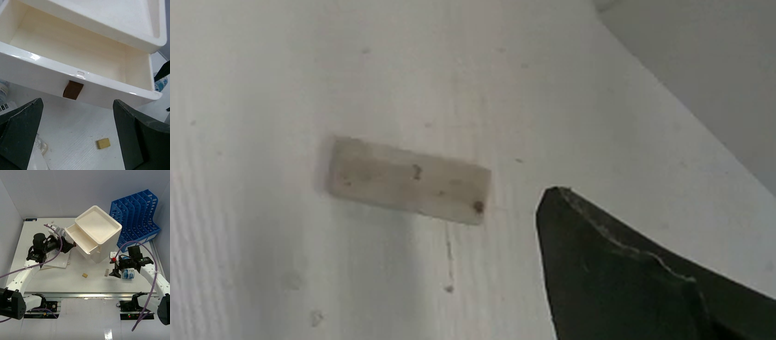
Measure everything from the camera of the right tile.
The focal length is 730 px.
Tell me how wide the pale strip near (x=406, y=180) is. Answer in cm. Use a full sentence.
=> The width across the pale strip near (x=406, y=180) works out to 2.1 centimeters.
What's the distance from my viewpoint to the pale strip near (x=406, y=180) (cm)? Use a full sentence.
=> From the viewpoint of this photo, the pale strip near (x=406, y=180) is 25.8 centimeters away.
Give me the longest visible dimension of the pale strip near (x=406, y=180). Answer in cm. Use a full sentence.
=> Along its longest axis, the pale strip near (x=406, y=180) measures 5.9 centimeters.
